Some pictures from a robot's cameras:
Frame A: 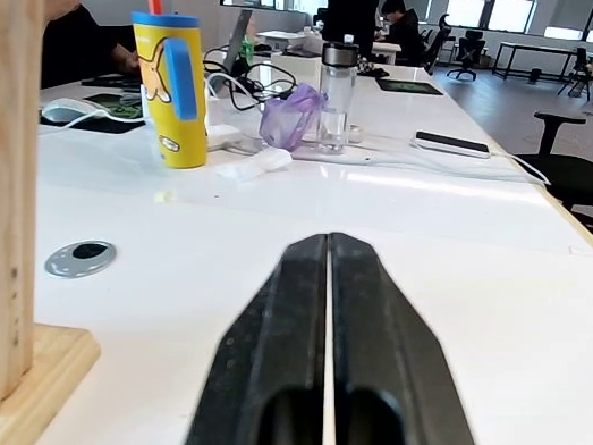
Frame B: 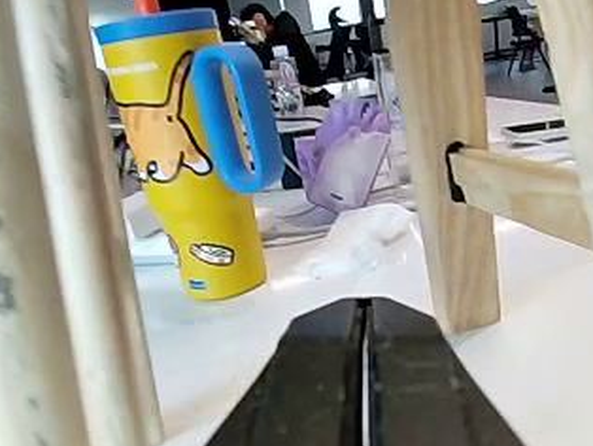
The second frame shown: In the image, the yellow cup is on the left.
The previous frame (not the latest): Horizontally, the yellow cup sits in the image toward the left.
